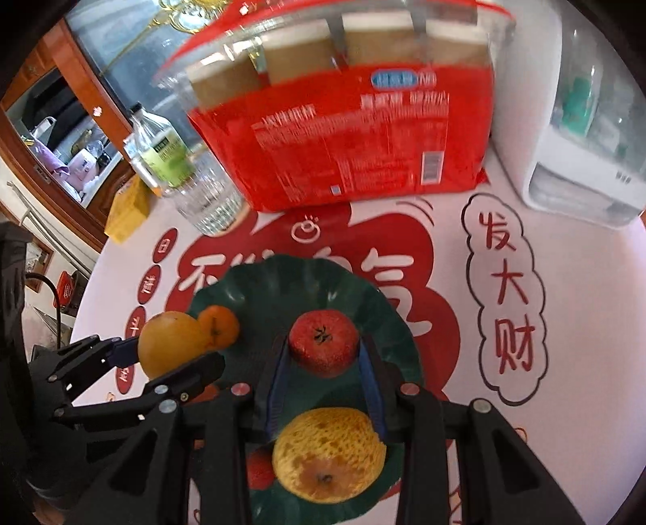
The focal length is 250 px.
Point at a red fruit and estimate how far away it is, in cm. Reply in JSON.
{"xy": [324, 339], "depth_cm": 11.0}
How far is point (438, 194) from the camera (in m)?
0.245
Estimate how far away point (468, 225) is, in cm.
22.0
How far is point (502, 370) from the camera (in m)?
0.153
